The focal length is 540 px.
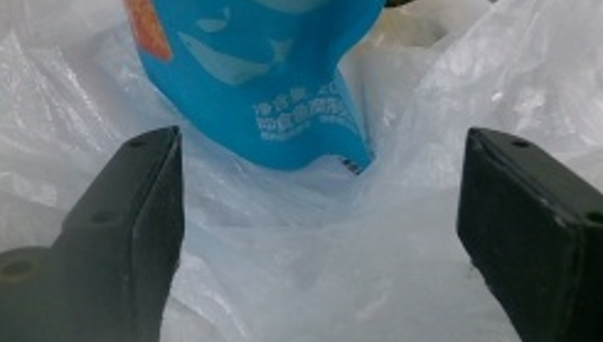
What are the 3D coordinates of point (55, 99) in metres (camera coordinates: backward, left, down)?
(-0.218, 0.103, -0.030)

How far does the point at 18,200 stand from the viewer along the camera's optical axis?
0.194 metres

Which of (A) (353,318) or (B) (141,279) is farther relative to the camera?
(A) (353,318)

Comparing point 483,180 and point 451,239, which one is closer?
point 483,180

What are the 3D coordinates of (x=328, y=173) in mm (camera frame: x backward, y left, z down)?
(-185, -9, 1)

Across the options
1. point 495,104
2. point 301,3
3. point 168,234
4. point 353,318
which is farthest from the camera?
point 495,104

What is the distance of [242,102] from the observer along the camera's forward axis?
0.164m

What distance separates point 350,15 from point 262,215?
0.077m

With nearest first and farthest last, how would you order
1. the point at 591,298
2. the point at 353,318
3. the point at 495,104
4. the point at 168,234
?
1. the point at 591,298
2. the point at 168,234
3. the point at 353,318
4. the point at 495,104

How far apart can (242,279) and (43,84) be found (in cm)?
12.8

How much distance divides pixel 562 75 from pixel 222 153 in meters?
0.125

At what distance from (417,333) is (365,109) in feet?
0.260

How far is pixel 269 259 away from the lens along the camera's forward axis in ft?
0.559

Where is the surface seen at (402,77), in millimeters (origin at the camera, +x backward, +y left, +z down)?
(-198, -37, -35)

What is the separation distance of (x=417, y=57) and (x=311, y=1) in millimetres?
81

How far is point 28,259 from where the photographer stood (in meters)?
0.068

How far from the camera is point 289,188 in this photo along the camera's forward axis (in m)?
0.184

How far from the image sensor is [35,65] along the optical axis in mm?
227

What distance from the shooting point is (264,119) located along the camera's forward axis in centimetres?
16.7

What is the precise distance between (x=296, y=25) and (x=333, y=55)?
1.4 centimetres

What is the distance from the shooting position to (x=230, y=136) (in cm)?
18.2

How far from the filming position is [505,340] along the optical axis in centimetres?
15.1
